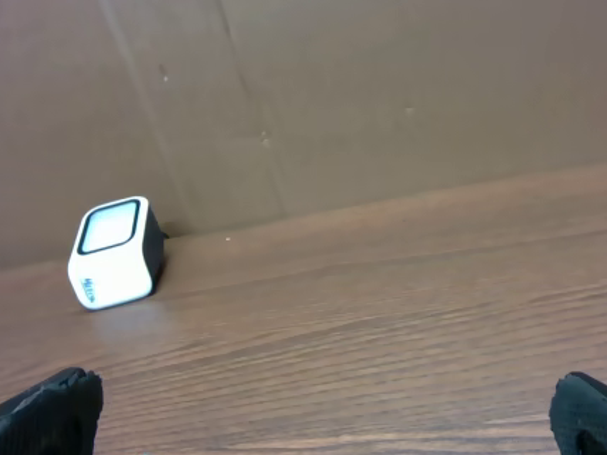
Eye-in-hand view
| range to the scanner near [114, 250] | 546 mm. |
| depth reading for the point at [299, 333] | 417 mm. |
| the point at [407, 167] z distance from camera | 601 mm. |
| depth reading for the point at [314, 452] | 301 mm. |
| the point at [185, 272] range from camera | 593 mm. |
